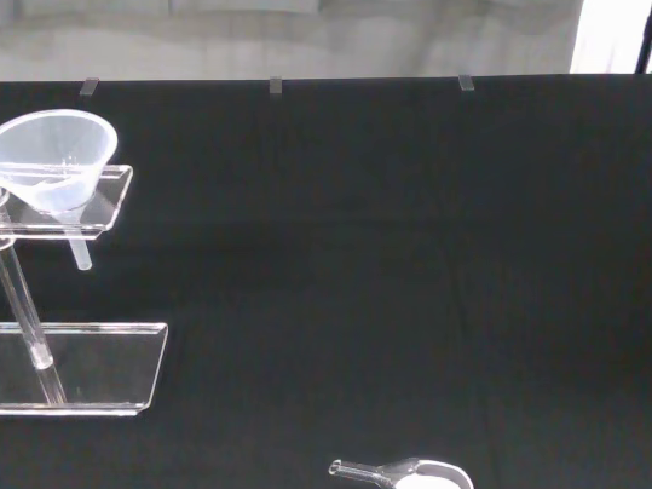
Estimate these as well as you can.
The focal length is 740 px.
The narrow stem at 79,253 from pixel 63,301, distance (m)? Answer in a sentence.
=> Measured point to point, the narrow stem at 79,253 and pixel 63,301 are 0.165 m apart.
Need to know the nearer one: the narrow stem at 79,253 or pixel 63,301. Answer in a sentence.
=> Checking the narrow stem at 79,253 against pixel 63,301, the one with less depth is the narrow stem at 79,253.
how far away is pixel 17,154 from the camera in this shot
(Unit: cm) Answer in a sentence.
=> From the lens, pixel 17,154 is about 52.0 cm away.
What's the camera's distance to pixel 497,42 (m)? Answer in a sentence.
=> The estimated depth of pixel 497,42 from the camera is 1.335 m.
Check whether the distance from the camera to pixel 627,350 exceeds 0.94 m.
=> no
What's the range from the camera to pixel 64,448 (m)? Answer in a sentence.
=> Seen from the camera, pixel 64,448 lies at a depth of 0.577 m.
